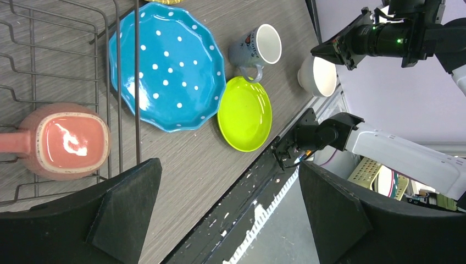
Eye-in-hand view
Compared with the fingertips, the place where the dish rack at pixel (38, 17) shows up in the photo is higher.
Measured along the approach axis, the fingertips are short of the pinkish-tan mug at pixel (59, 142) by 3.1 centimeters.
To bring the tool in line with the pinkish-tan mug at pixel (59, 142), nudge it left.
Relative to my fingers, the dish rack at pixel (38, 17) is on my left.
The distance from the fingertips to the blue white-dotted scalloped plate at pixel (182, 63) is 29.1 centimeters.
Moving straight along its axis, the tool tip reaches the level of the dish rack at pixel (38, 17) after 20.1 centimeters.
